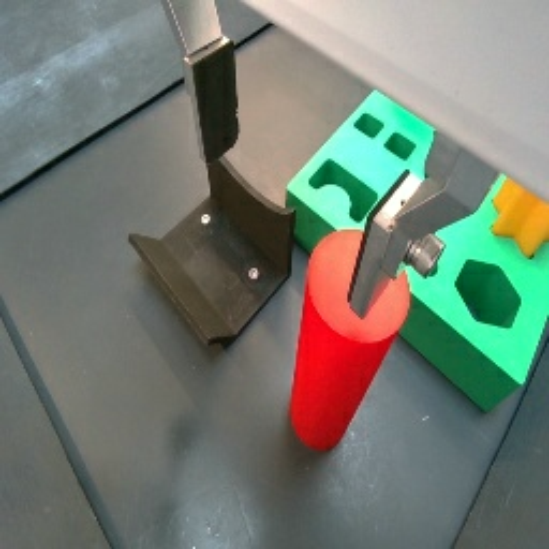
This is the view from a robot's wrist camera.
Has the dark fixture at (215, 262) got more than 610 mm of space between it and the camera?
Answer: no
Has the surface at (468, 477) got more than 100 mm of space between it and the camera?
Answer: yes
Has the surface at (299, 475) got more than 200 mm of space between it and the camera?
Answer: yes
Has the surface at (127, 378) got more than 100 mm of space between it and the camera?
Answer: yes
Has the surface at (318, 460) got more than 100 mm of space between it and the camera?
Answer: yes
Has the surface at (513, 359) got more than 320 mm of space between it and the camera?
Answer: no
